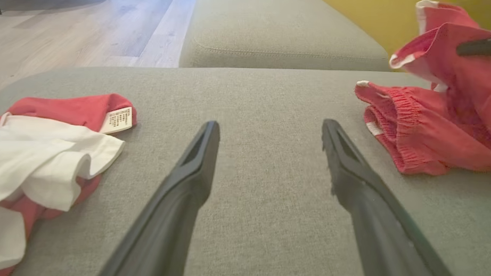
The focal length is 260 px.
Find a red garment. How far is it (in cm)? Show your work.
Pixel: (459, 125)
Opposite edges: (441, 173), (456, 6)
Size in pixels = sqrt((456 - 441)^2 + (173 - 6)^2) = 168 px
True size: about 16.4 cm
Depth = focal length * true size / size in pixels = 260 * 16.4 / 168 = 25.4 cm
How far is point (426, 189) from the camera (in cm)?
25.2
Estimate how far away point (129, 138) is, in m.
0.264
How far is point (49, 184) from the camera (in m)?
0.167
